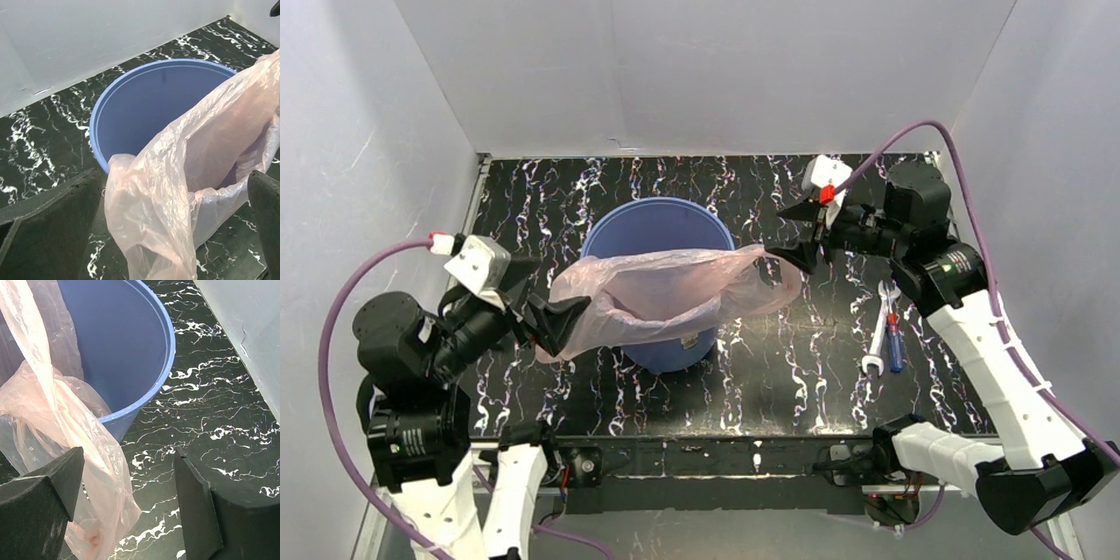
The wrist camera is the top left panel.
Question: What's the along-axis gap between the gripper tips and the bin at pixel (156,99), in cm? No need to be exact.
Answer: Looks like 25cm.

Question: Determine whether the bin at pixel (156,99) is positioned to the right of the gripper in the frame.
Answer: No

